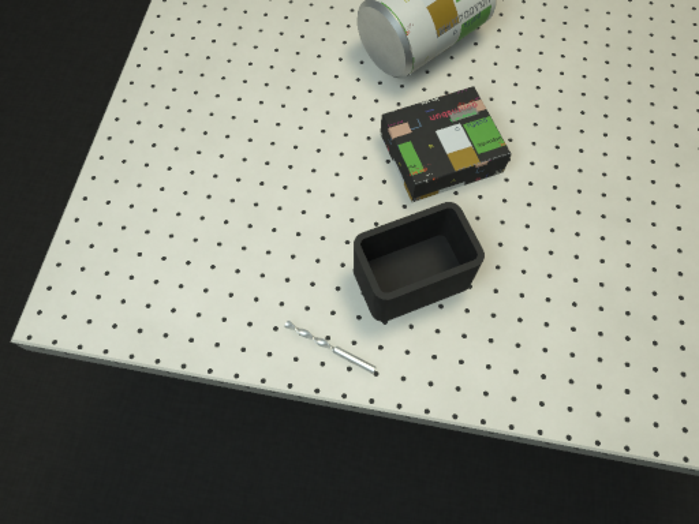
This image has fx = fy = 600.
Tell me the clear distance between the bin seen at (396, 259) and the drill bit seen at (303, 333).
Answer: 3 centimeters
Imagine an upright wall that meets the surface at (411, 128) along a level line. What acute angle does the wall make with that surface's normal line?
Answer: 0°
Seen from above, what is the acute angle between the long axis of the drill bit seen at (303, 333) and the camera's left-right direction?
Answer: 28°
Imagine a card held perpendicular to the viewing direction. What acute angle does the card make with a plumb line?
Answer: 67°
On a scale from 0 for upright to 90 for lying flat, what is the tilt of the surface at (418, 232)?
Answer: 0°
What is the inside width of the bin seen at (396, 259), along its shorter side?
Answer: 5 centimeters
